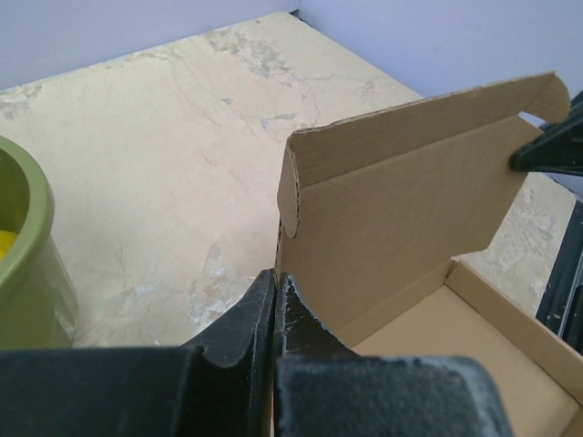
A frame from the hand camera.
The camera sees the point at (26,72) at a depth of 18.7 inches.
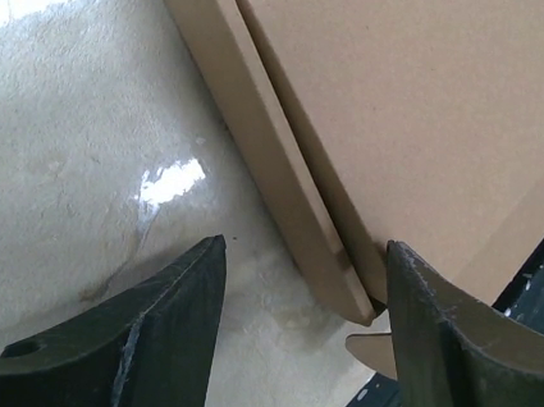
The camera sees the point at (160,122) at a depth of 6.2 inches.
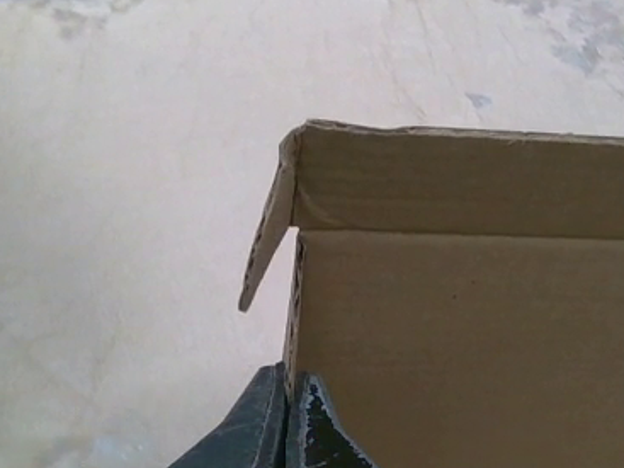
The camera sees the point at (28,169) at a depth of 14.5 inches.
